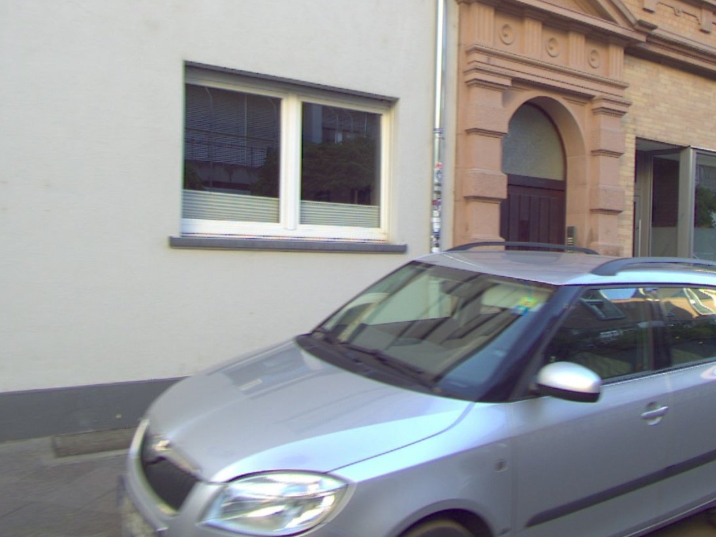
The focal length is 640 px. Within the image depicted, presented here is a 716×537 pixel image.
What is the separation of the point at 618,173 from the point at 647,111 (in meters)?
1.00

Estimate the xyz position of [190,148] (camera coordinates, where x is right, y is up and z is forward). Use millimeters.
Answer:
(-2993, 2051, 11451)

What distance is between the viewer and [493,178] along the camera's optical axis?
6.75 m

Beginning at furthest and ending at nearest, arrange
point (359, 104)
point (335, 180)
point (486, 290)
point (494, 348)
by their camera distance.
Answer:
1. point (335, 180)
2. point (359, 104)
3. point (494, 348)
4. point (486, 290)

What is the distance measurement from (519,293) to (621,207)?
5.92 meters

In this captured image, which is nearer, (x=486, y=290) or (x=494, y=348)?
(x=486, y=290)

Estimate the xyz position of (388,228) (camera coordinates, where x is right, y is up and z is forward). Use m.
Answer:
(0.30, 0.39, 6.48)

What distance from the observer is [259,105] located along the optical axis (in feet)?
27.7

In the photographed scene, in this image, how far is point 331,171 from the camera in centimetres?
924

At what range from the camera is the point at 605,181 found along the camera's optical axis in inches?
305

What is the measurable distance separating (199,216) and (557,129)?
4.60m

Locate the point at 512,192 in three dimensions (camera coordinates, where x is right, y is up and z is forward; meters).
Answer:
(1.81, 0.86, 7.54)

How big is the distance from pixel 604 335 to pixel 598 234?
460cm

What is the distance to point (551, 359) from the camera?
14.9 feet

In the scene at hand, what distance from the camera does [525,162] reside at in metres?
8.41

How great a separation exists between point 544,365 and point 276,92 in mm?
3350

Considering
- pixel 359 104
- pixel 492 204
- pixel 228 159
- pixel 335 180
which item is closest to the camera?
pixel 359 104

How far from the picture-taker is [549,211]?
793 centimetres

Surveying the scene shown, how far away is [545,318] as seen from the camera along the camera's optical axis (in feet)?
9.00

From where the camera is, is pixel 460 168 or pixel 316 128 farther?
pixel 316 128

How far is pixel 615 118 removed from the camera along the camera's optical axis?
8103 millimetres

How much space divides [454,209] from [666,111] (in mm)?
3999
